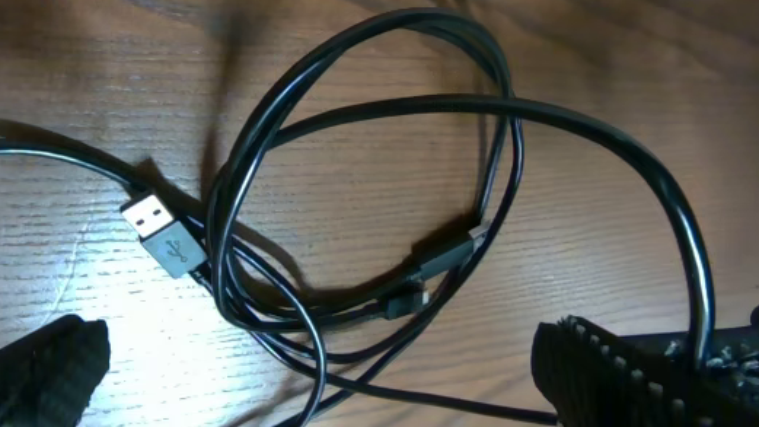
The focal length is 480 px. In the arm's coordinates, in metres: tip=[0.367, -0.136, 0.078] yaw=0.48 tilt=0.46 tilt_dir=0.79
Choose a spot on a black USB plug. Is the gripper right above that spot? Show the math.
Black USB plug: pixel (166, 239)
Going straight down, the gripper lands at: (240, 231)
Offset right in the picture ≈ -0.021 m
Offset up in the picture ≈ -0.007 m
Picture right, in the arm's axes = (cos(yaw), sin(yaw)) = (cos(0.48), sin(0.48)) = (0.887, 0.462)
Picture up, in the arm's axes = (-sin(yaw), cos(yaw)) = (-0.462, 0.887)
Move = offset right × picture right + offset up × picture up = -0.021 × (0.887, 0.462) + (-0.007) × (-0.462, 0.887) = (-0.015, -0.016) m
New position = tip + move = (0.367, -0.136) + (-0.015, -0.016) = (0.352, -0.152) m
Length of the move = √((-0.015)² + (-0.016)²) = 0.022 m
Lined up (within 0.02 m)? 0.022 ≥ 0.02, so no
